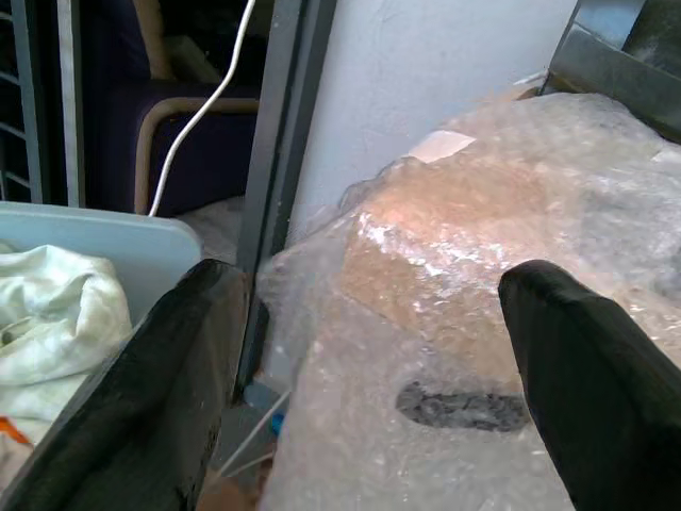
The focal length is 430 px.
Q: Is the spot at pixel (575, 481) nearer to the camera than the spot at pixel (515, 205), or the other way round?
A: the spot at pixel (575, 481)
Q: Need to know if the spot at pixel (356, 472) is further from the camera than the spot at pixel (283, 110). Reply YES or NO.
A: NO
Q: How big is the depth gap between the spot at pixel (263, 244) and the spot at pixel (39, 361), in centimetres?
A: about 53.0 cm
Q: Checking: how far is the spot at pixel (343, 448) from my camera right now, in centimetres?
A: about 22.8 cm
